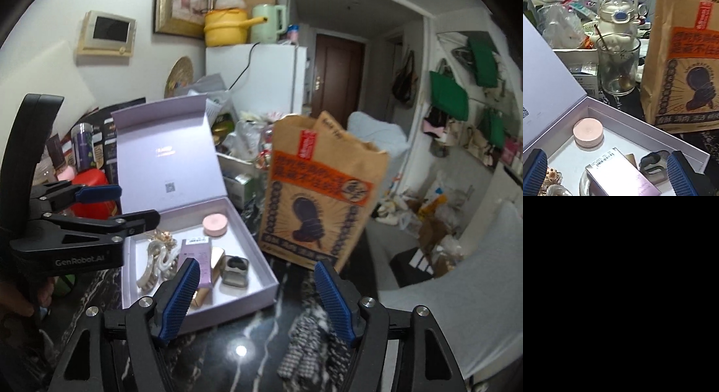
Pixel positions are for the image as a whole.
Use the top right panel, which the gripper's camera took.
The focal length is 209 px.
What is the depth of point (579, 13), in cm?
66.3
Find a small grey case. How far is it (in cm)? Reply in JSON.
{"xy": [652, 163], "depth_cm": 27.4}
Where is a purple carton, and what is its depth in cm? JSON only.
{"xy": [623, 181], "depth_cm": 23.6}
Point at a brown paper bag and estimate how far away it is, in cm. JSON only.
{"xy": [701, 68], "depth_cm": 27.4}
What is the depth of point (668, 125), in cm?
33.9
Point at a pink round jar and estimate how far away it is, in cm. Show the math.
Location: (588, 134)
Edges: (588, 117), (588, 149)
Span in pixels = 149 − 117 = 32 px
Physical span ≈ 5.5 cm
Distance = focal length × physical span / span in pixels = 209 × 5.5 / 32 = 35.9 cm
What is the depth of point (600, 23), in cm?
46.5
